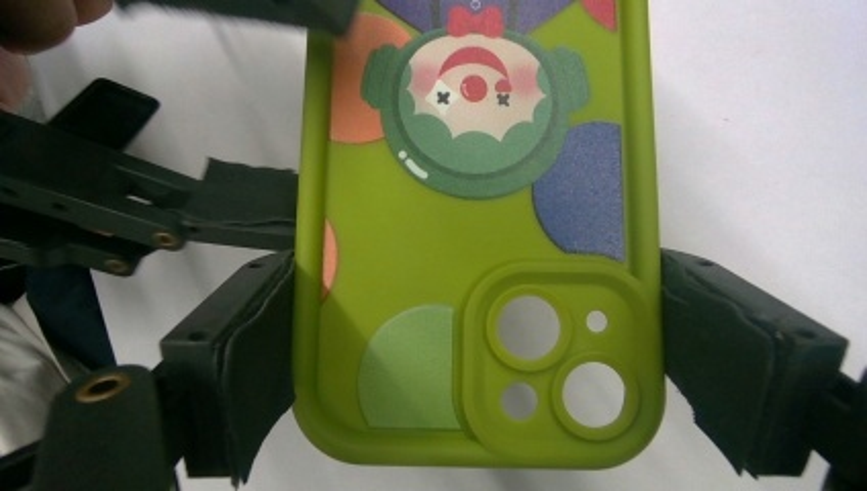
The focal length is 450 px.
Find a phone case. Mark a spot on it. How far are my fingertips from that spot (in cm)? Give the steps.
Where the fingertips would meet: at (468, 271), depth ≈ 11.2 cm
Phone case: at (477, 350), depth ≈ 8.2 cm
Forward = object depth − fingertip depth = 8.2 − 11.2 = -3.0 cm
Right of the fingertips ≈ -0.1 cm
Down from the fingertips ≈ 1.3 cm
Total distance = √(forward² + right² + down²) = √((-3.0)² + (-0.1)² + 1.3²) = 3.3 cm
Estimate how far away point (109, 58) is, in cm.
23.5
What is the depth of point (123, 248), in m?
0.125
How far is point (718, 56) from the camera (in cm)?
19.5
